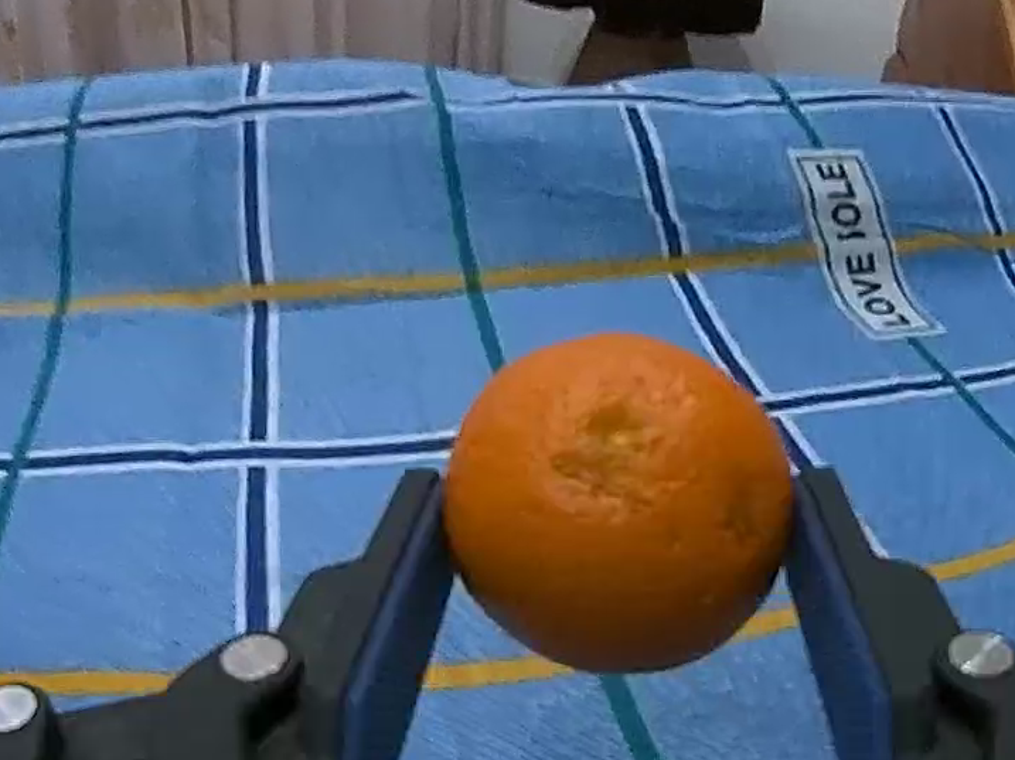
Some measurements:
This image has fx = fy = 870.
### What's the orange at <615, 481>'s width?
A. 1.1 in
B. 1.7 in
B.

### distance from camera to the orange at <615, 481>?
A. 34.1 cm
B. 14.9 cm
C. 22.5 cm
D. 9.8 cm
D.

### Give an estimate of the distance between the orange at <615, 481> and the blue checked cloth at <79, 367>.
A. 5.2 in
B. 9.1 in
B.

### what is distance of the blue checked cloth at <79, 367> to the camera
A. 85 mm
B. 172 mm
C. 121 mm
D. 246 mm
D.

